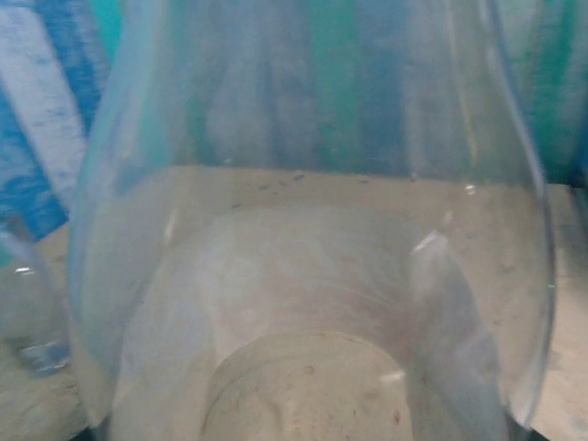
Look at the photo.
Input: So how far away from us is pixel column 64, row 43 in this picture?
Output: ~63.1 cm
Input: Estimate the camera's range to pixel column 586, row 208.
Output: ~52.3 cm
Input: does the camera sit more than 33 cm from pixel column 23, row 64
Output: yep
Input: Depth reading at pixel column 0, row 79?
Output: ~55.3 cm
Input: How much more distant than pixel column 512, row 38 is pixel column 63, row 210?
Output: ~10.7 cm
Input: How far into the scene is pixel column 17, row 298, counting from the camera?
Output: ~33.6 cm
